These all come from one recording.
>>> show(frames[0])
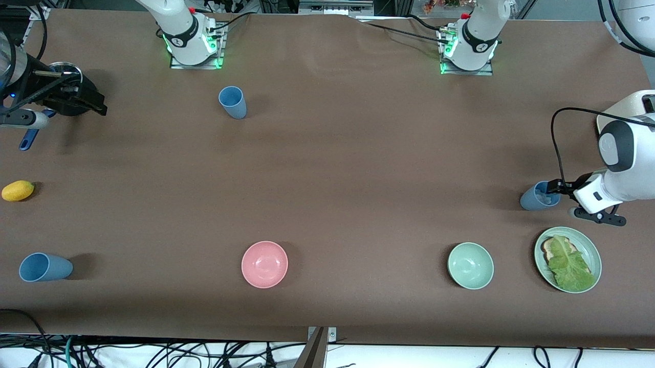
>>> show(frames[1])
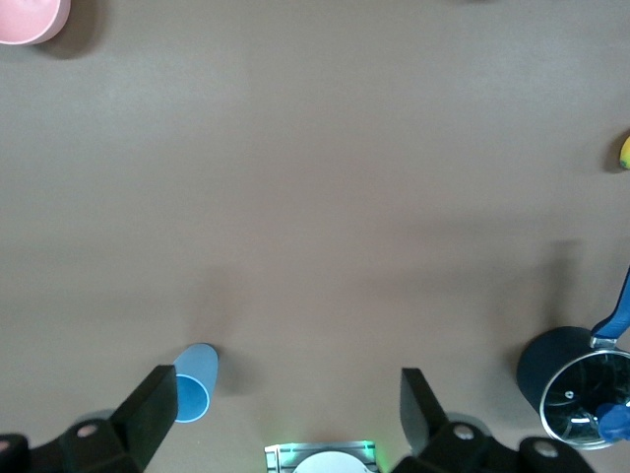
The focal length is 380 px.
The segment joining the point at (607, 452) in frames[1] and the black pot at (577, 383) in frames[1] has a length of twenty-four centimetres.
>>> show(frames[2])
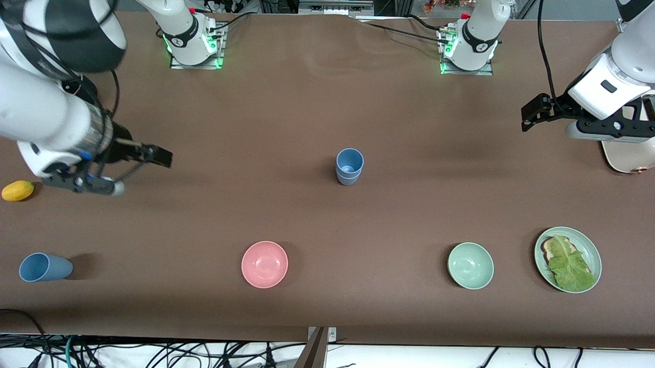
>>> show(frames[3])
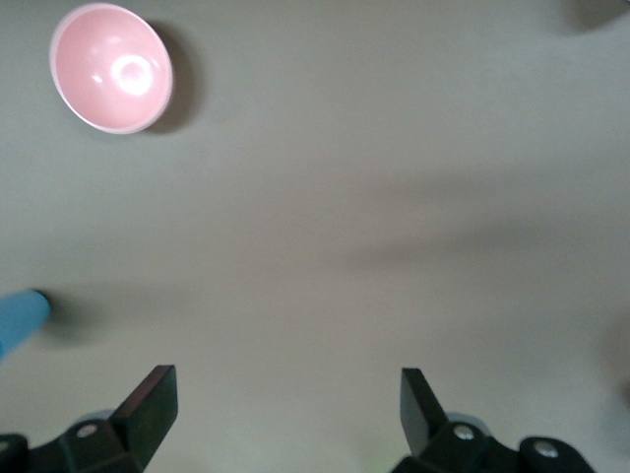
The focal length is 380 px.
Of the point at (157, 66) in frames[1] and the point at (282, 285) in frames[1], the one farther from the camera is the point at (282, 285) in frames[1].
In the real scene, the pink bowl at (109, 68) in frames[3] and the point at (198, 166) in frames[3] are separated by sixteen centimetres, point to point.
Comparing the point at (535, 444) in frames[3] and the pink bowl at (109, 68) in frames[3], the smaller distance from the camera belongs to the point at (535, 444) in frames[3].
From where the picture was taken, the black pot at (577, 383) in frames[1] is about fifty-eight centimetres away.
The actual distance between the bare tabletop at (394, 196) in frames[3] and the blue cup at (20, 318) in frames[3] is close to fifty-three centimetres.
